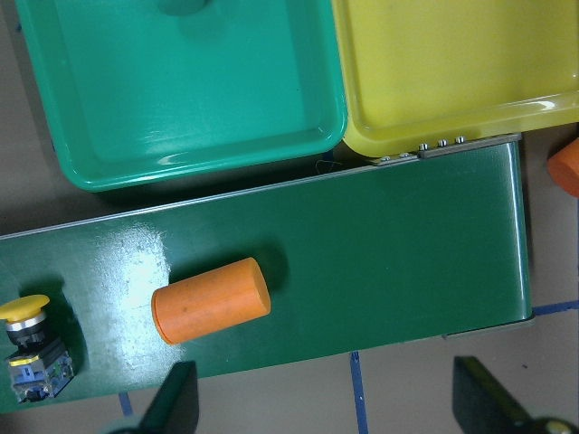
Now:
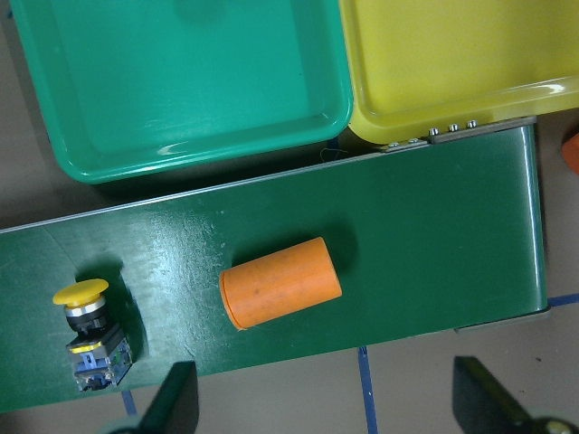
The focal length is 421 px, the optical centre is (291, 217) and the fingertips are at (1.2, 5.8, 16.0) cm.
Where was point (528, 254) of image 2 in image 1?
[512, 266]
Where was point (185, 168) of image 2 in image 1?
[185, 178]
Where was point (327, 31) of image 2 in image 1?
[324, 48]
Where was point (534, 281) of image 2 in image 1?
[518, 291]
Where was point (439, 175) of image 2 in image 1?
[427, 189]
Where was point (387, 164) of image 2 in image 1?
[374, 178]
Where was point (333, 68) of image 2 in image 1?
[329, 84]
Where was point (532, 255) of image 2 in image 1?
[516, 267]
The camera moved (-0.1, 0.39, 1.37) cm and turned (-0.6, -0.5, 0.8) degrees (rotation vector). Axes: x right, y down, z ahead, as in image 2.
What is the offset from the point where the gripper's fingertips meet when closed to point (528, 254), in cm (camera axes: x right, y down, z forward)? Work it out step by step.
Same point in image 1: (512, 266)
Lens distortion: small, but the point shifts too little to triangulate reliably
Depth ≈ 32.4 cm
Right of the camera = (x - centre x) × depth / focal length = (528 - 291) × 32.4 / 421 = 18.2 cm
Down from the camera = (y - centre y) × depth / focal length = (254 - 217) × 32.4 / 421 = 2.8 cm
From the fingertips = (right, down, depth) - fingertips = (18.2, 2.8, 32.4) - (1.2, 5.8, 16.0) = (17.0, -3.0, 16.4) cm
Between the fingers? no
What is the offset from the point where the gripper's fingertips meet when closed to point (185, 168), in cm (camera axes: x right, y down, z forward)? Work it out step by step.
Same point in image 1: (185, 178)
Lens distortion: small
With the camera's turn undone = (185, 178) rotated by (0.6, 0.5, -0.8) degrees = (188, 175)
Shift in y = 175 - 168 = 7 px, too small to triangulate
Depth ≈ 37.9 cm
Right of the camera = (x - centre x) × depth / focal length = (185 - 291) × 37.9 / 421 = -9.5 cm
Down from the camera = (y - centre y) × depth / focal length = (168 - 217) × 37.9 / 421 = -4.4 cm
From the fingertips = (right, down, depth) - fingertips = (-9.5, -4.4, 37.9) - (1.2, 5.8, 16.0) = (-10.7, -10.2, 21.9) cm
Between the fingers? no
